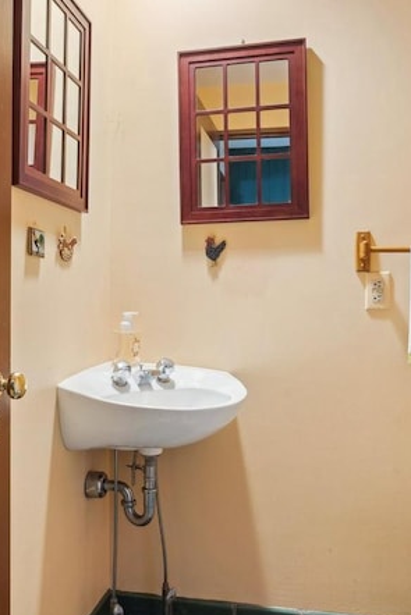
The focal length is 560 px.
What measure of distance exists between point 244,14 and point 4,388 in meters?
1.54

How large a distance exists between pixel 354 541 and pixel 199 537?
1.70ft

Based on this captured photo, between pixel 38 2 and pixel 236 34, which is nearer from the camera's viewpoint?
pixel 38 2

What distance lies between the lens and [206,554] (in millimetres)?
1952

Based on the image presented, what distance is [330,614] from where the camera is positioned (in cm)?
188

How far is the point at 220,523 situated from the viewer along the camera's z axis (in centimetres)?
194

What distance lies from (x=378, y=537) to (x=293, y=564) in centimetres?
29

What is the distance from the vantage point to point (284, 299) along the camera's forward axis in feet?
6.19

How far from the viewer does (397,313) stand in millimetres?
1828

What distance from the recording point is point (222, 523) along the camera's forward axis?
1.94m

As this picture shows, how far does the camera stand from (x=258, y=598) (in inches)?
75.6

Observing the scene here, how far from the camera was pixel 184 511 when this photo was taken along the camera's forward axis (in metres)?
1.96

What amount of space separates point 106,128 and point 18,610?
149cm

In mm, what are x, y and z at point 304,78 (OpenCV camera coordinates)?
(321, -751, 1836)

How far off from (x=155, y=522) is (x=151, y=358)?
22.6 inches

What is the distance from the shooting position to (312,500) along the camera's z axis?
189 centimetres

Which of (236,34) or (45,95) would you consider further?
(236,34)

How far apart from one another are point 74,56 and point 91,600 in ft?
5.61

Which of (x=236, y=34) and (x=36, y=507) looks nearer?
(x=36, y=507)

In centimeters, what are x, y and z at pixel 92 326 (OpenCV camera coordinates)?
(-37, 6, 182)

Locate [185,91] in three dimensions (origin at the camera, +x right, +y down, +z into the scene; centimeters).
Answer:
(-7, -75, 192)
